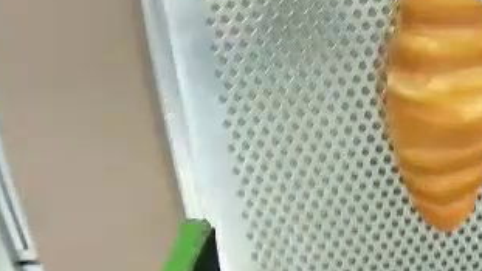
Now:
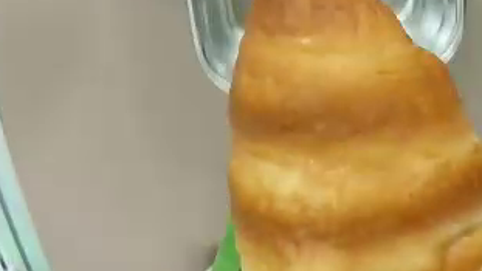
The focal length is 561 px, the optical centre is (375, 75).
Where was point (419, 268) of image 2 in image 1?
moved
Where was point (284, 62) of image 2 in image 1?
moved
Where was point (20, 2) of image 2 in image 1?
out of view
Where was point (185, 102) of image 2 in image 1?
out of view
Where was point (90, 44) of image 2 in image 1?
out of view
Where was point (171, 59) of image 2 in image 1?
out of view
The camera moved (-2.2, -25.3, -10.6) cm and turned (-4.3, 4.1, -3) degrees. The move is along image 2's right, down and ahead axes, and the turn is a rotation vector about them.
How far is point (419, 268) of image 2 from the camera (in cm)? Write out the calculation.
Match in image 1: it moved, so can't triangulate
Estimated depth ≈ 9.6 cm
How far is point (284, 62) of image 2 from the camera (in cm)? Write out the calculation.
Match in image 1: it moved, so can't triangulate
Estimated depth ≈ 9.8 cm
